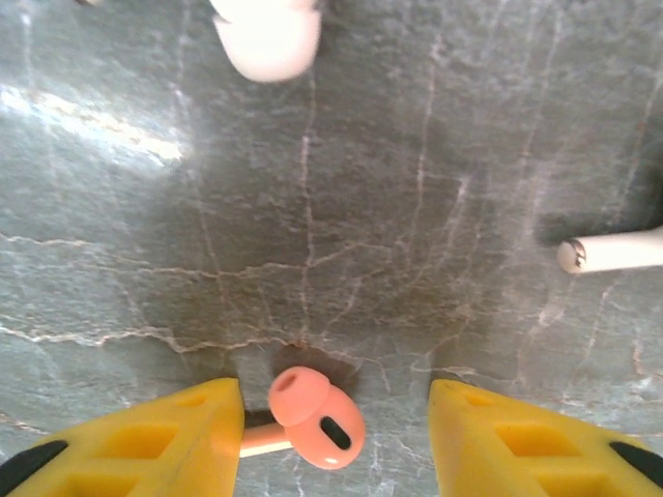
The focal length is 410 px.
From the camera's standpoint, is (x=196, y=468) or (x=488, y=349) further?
(x=488, y=349)

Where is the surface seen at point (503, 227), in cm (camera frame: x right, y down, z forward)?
(3.0, -0.3, 7.1)

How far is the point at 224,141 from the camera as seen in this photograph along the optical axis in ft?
0.203

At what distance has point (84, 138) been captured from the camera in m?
0.062

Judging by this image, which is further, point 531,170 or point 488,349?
point 488,349

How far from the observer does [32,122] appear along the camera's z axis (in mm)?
60

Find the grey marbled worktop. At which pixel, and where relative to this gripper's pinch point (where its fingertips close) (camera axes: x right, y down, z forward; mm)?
[414, 155], offset (12, -49, -29)

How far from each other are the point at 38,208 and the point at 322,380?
62 mm

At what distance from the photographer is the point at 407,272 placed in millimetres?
76

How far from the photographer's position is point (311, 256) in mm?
74

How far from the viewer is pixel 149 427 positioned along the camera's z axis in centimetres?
7.0

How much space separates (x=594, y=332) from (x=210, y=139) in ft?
0.277

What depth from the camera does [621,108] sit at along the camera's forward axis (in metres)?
0.060

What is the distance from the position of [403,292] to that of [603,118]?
0.043m

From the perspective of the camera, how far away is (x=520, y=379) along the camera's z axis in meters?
0.091

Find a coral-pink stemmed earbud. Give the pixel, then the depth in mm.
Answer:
[316,416], 84 mm

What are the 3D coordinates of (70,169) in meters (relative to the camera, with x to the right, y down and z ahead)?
(-0.042, -0.012, 0.064)
